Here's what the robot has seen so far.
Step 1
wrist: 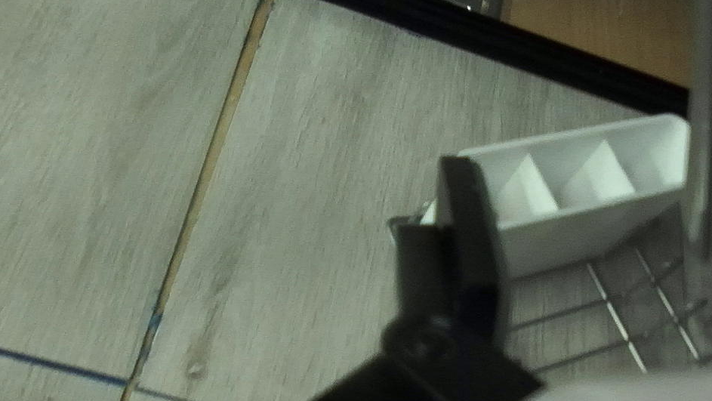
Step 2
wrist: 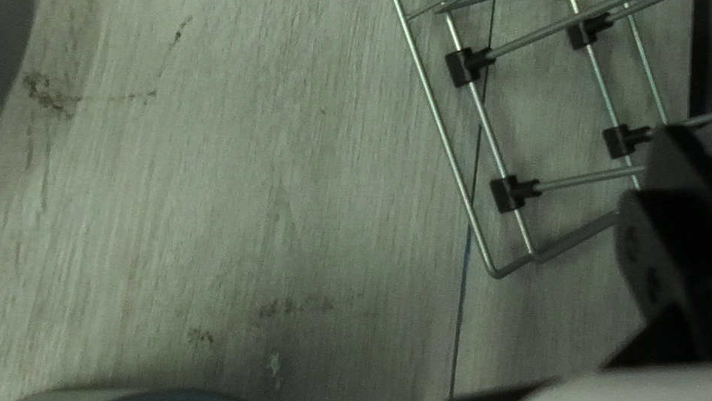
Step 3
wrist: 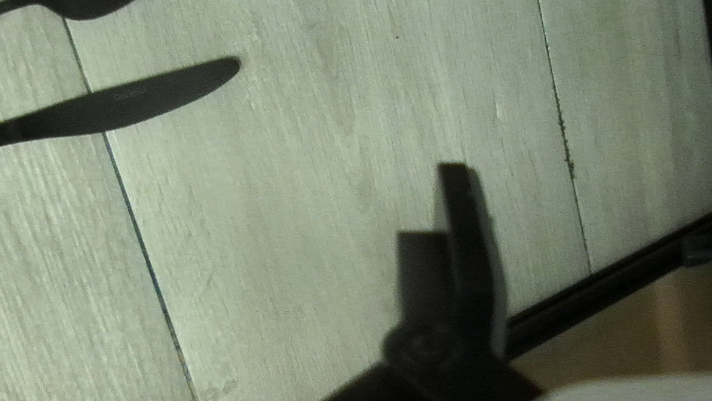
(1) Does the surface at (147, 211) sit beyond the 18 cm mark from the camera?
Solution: yes
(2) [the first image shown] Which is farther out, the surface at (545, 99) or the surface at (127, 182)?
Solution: surface at (545, 99)
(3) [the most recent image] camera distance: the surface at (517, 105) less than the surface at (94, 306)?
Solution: no
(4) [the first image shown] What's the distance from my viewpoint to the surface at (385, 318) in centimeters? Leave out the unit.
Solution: 45.2
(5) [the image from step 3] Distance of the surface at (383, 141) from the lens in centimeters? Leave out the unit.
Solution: 52.1
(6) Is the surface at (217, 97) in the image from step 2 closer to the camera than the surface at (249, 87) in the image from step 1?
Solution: yes
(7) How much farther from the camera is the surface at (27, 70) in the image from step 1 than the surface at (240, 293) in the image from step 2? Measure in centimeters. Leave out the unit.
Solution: 13.0
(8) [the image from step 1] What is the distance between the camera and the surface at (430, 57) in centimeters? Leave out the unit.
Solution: 56.9
